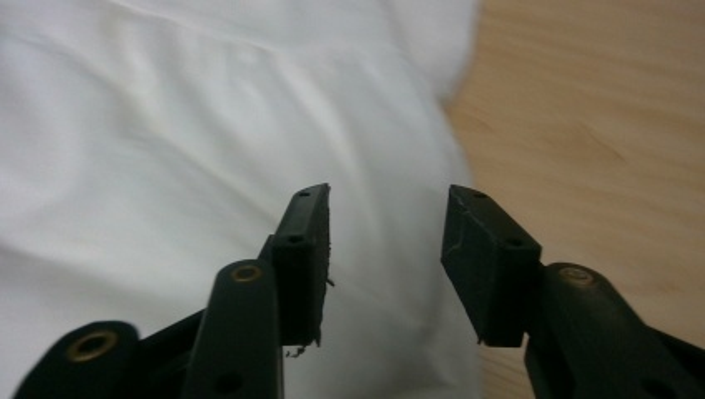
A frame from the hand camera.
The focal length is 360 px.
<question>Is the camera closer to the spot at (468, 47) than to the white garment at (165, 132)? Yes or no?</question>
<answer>no</answer>
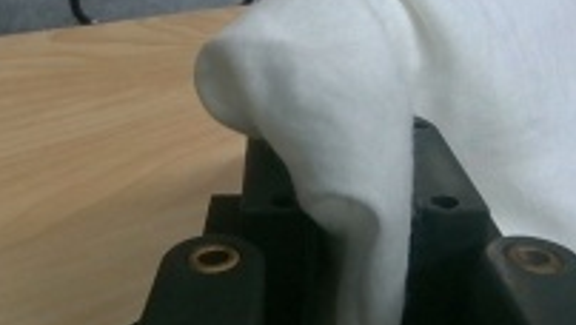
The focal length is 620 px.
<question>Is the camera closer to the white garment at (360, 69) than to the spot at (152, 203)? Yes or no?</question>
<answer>yes</answer>
